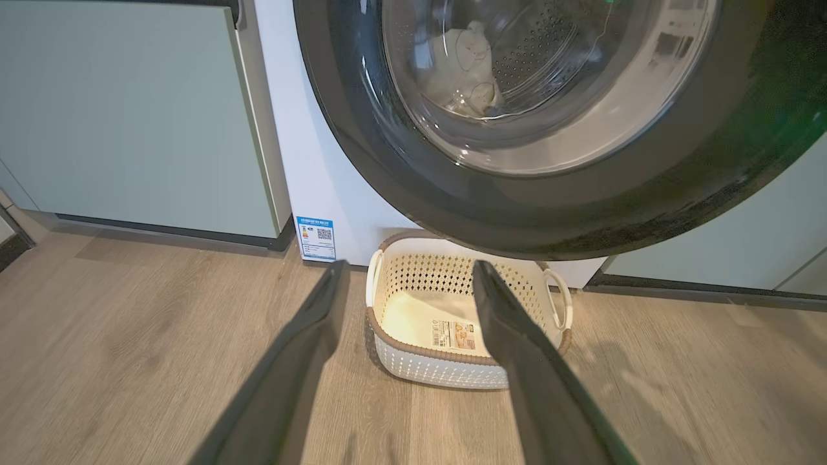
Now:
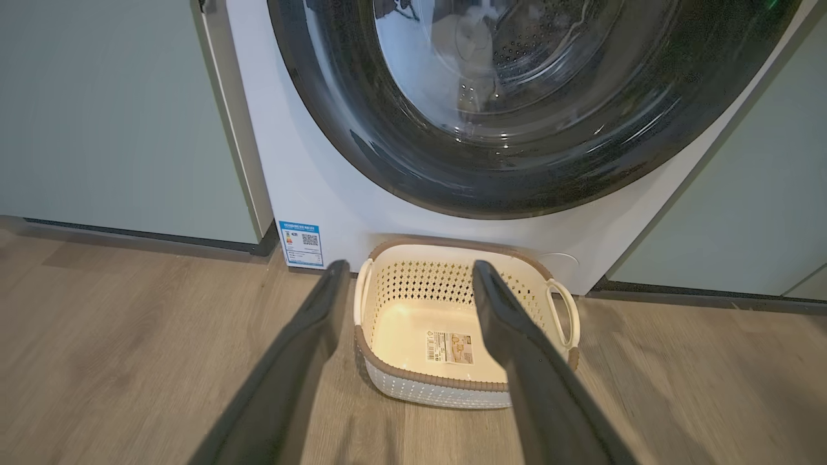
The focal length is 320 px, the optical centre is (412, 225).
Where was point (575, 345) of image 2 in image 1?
[568, 327]
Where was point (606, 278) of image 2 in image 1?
[601, 271]
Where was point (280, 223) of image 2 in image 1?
[297, 218]
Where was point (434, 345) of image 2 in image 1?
[439, 332]
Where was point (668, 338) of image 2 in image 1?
[663, 330]
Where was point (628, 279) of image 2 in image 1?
[623, 273]
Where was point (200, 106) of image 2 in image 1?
[230, 111]
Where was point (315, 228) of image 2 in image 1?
[329, 223]
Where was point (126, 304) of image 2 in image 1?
[154, 293]
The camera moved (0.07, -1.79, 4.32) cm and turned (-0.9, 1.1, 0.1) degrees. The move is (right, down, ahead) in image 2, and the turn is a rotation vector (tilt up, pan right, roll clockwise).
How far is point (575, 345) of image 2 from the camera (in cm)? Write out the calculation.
Same point in image 1: (568, 327)
Lens distortion: small
With the camera's turn undone = (568, 327) rotated by (0.9, -1.1, -0.1) degrees = (560, 320)
Shift in y = 320 - 345 = -25 px
Pixels from centre = 320 - 225 = 95 px
Depth = (focal length × move down - pixels from centre × move ahead) / shift = (320 × (-1.79) - 95 × 4.32) / (-25) = (-572.8 - 410.4) / (-25) = -983.2 / (-25) = 39.3 cm
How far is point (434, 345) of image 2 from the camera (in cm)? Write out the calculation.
Same point in image 1: (439, 332)
Lens distortion: small
With the camera's turn undone = (439, 332) rotated by (0.9, -1.1, -0.1) degrees = (433, 326)
Shift in y = 326 - 345 = -19 px
Pixels from centre = 326 - 225 = 101 px
Depth = (focal length × move down - pixels from centre × move ahead) / shift = (320 × (-1.79) - 101 × 4.32) / (-19) = (-572.8 - 436.32) / (-19) = -1009.12 / (-19) = 53.1 cm
